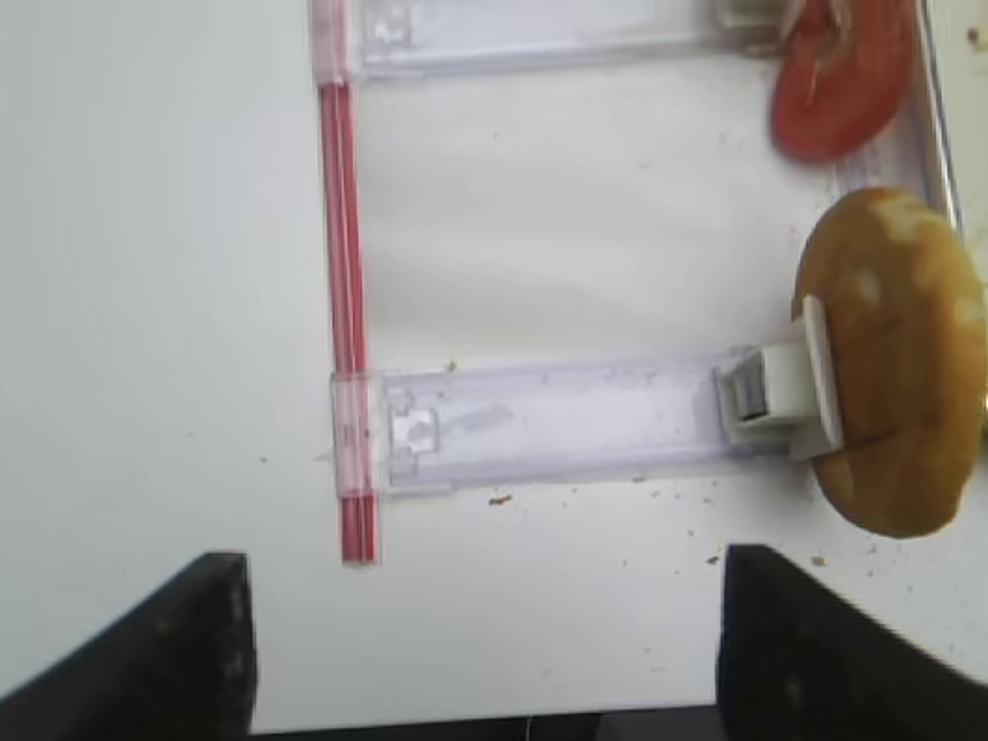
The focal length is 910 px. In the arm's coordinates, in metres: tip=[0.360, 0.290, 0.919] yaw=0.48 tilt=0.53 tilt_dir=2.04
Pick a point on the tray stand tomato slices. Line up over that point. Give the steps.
Tray stand tomato slices: at (842, 86)
Spot straight below the gripper: (475, 574)
Error right in the picture ≈ 0.114 m
Error up in the picture ≈ 0.148 m
Picture right, in the arm's axes = (cos(yaw), sin(yaw)) = (cos(0.48), sin(0.48)) = (0.887, 0.462)
Picture up, in the arm's axes = (-sin(yaw), cos(yaw)) = (-0.462, 0.887)
Move = error right * picture right + error up * picture up = 0.114 * (0.887, 0.462) + 0.148 * (-0.462, 0.887) = (0.033, 0.184) m
Goal = tip + move = (0.360, 0.290) + (0.033, 0.184) = (0.393, 0.474) m
Length of the move = sqrt(0.033^2 + 0.184^2) = 0.187 m
Lined up before the move (within 0.02 m)? 0.187 >= 0.02, so no
